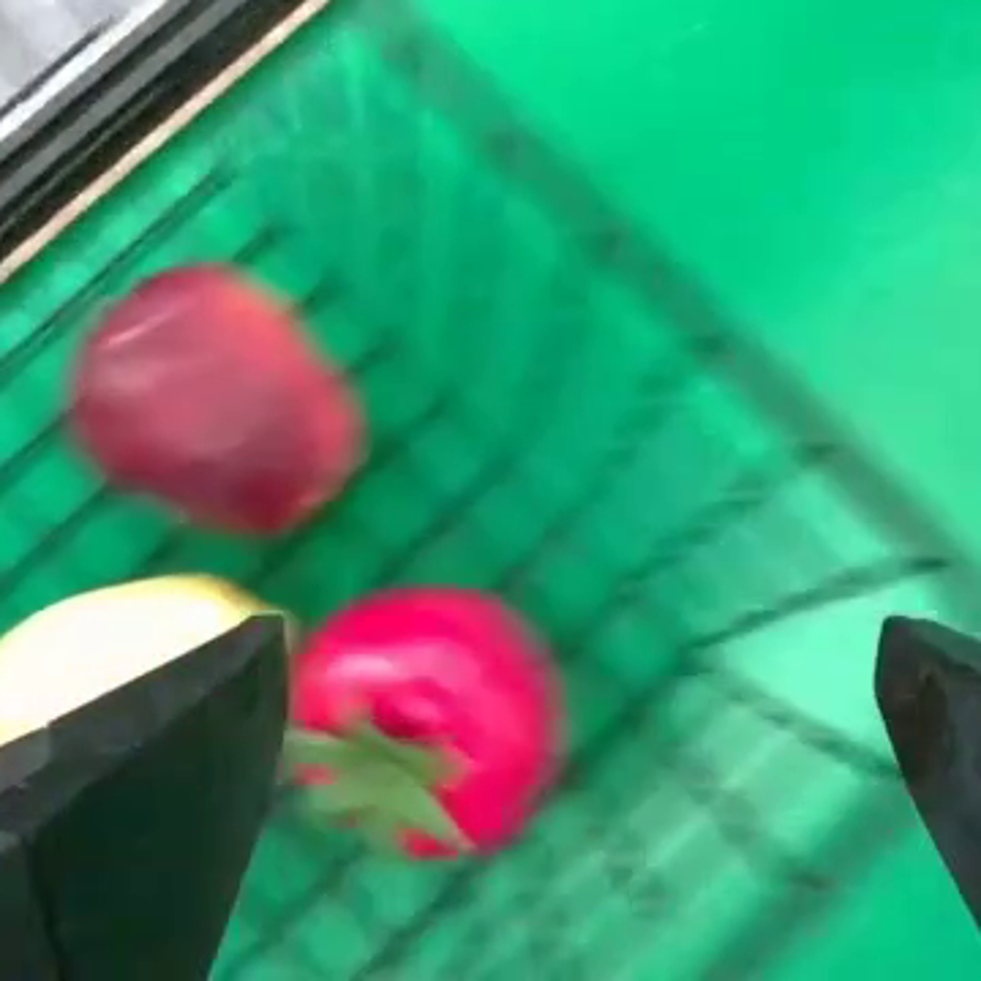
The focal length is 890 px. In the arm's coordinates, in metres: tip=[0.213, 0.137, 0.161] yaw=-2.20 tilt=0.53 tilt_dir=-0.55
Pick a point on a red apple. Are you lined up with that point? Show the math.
Red apple: at (213, 399)
Spot straight below the gripper: (571, 656)
Offset right in the image ≈ -0.090 m
Offset up in the image ≈ 0.064 m
Image right, in the arm's axes = (cos(yaw), sin(yaw)) = (cos(-2.20), sin(-2.20)) = (-0.589, -0.808)
Image up, in the arm's axes = (-sin(yaw), cos(yaw)) = (0.808, -0.589)
Move = offset right × image right + offset up × image up = -0.090 × (-0.589, -0.808) + 0.064 × (0.808, -0.589) = (0.105, 0.035) m
Goal = tip + move = (0.213, 0.137) + (0.105, 0.035) = (0.318, 0.172) m
Distance to move = √(0.105² + 0.035²) = 0.111 m
Lined up (within 0.02 m)? 0.111 ≥ 0.02, so no
